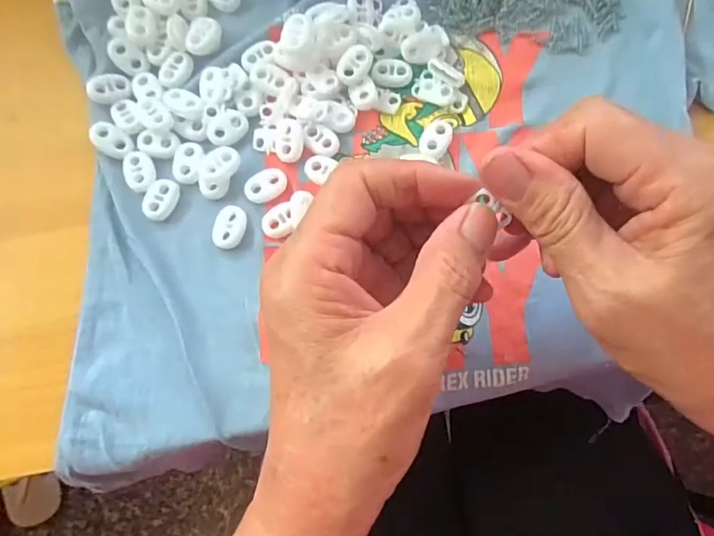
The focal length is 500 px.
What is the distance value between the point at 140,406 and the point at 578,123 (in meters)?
0.232

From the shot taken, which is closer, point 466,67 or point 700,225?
point 700,225

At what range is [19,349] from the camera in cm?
30.5

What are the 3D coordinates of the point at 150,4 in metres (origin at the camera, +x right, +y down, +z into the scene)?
(-0.113, -0.146, 0.292)

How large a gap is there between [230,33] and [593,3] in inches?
8.31

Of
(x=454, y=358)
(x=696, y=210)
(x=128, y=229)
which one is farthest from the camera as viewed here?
(x=128, y=229)

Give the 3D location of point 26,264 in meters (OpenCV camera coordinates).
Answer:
(-0.191, -0.002, 0.313)

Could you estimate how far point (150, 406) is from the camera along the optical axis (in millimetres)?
256

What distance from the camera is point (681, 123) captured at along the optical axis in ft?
0.818

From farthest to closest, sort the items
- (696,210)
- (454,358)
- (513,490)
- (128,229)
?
(513,490) → (128,229) → (454,358) → (696,210)

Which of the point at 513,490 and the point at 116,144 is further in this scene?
the point at 513,490

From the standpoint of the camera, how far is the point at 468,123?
0.275 m

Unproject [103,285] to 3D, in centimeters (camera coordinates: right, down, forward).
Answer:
(-12.7, 0.9, 26.8)

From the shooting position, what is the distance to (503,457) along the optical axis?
39.2 cm

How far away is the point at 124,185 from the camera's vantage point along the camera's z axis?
278mm

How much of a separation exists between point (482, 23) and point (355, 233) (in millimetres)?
186

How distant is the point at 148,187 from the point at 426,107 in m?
0.155

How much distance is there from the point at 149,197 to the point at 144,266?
36mm

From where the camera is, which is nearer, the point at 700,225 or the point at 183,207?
the point at 700,225

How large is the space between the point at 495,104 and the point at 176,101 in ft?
0.568

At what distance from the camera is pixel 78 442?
0.252 meters

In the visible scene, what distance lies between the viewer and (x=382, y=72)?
0.281m

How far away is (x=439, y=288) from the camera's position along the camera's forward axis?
0.530ft
